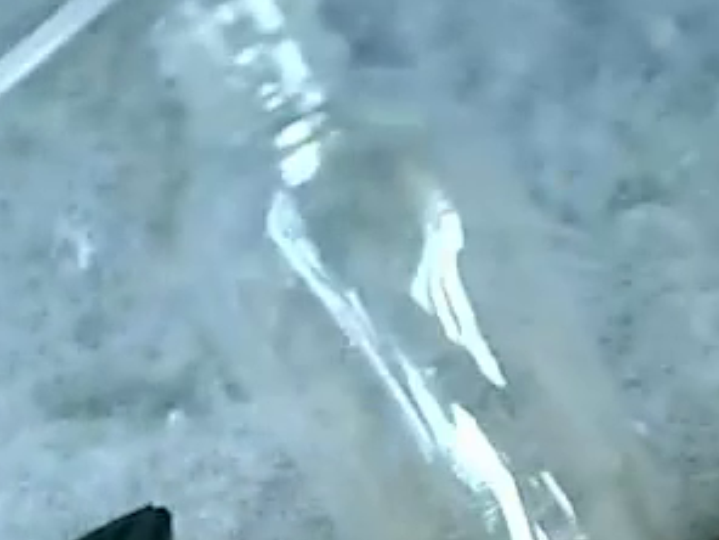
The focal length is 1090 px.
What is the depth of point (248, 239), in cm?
15.2
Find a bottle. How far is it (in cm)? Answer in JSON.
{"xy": [382, 312], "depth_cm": 16.2}
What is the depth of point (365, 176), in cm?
15.2
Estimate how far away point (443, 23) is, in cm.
14.6
